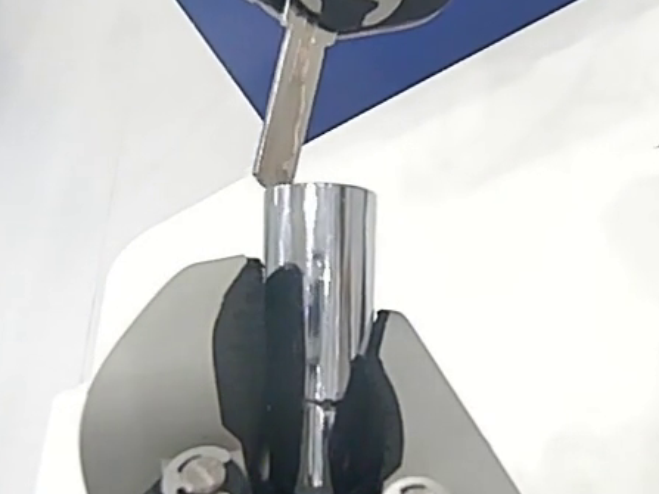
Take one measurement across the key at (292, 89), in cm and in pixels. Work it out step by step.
Physical size: about 2.8 cm
Edge pixels: (266, 186), (310, 25)
Apparent size = sqrt((310 - 266)^2 + (186 - 25)^2) = 167 px
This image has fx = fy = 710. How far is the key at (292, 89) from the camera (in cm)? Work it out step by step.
Distance from the camera = focal length * physical size / apparent size = 710 * 2.8 / 167 = 11.9 cm
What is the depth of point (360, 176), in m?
0.600
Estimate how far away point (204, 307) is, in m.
0.107
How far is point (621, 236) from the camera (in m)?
0.429
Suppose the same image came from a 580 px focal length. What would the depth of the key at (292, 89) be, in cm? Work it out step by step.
Distance from the camera = focal length * physical size / apparent size = 580 * 2.8 / 167 = 9.7 cm
